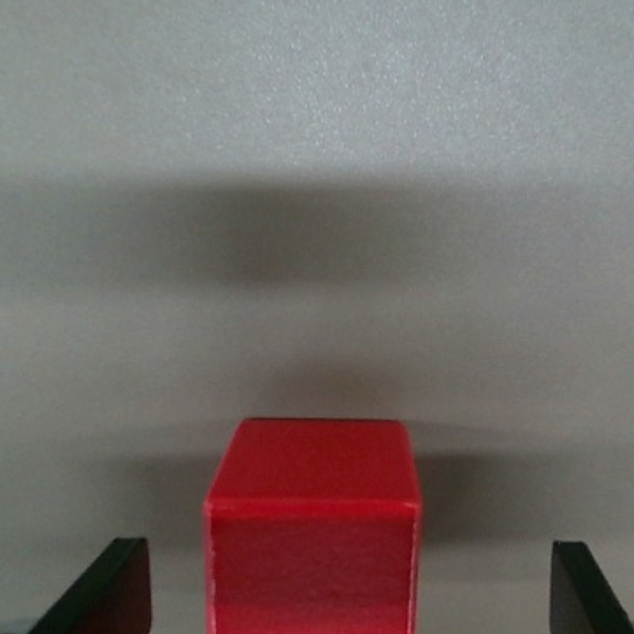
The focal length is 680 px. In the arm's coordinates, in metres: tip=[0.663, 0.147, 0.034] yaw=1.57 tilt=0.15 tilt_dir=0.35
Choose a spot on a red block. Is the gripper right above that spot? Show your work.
Red block: at (313, 501)
Going straight down, the gripper lands at: (352, 556)
Gap right in the picture ≈ -0.009 m
Gap up in the picture ≈ 0.013 m
Picture right, in the arm's axes = (cos(yaw), sin(yaw)) = (cos(1.57), sin(1.57)) = (0.001, 1.000)
Picture up, in the arm's axes = (-sin(yaw), cos(yaw)) = (-1.000, 0.001)
Move = gap right · picture right + gap up · picture up = -0.009 · (0.001, 1.000) + 0.013 · (-1.000, 0.001) = (-0.013, -0.009) m
New position = tip + move = (0.663, 0.147) + (-0.013, -0.009) = (0.650, 0.138) m
Length of the move = √((-0.013)² + (-0.009)²) = 0.016 m
Lined up (within 0.02 m)? 0.016 < 0.02, so yes
